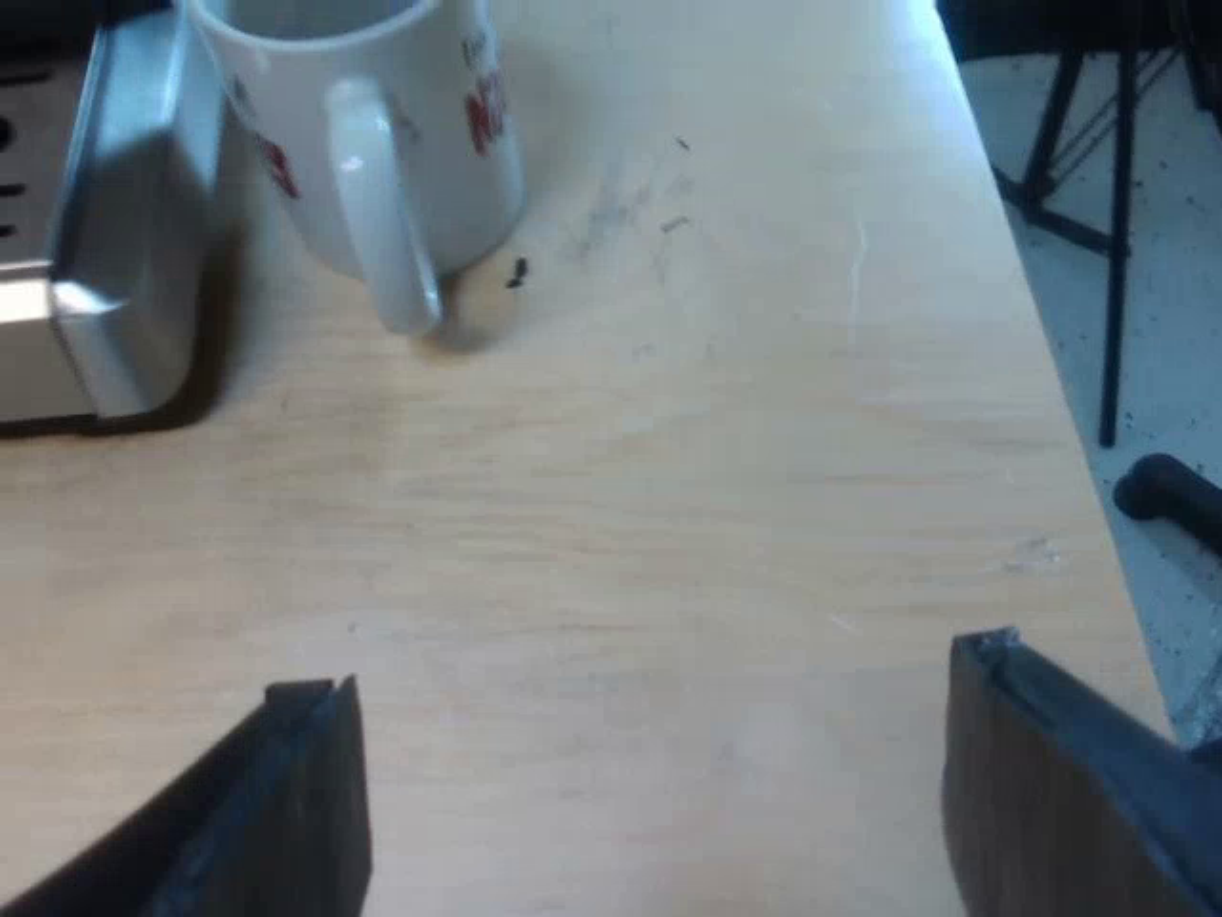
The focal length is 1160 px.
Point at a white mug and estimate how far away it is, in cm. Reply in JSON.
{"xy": [371, 100], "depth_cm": 31.2}
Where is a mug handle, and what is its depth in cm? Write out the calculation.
Location: (367, 163)
Edge pixels: (345, 81), (414, 336)
Apparent span = √((414 − 345)² + (336 − 81)²) = 264 px
Physical span ≈ 7.1 cm
Distance from the camera = focal length × physical span / apparent span = 1160 × 7.1 / 264 = 31.2 cm
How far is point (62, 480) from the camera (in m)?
0.356
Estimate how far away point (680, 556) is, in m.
0.333
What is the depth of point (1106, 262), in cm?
135.1
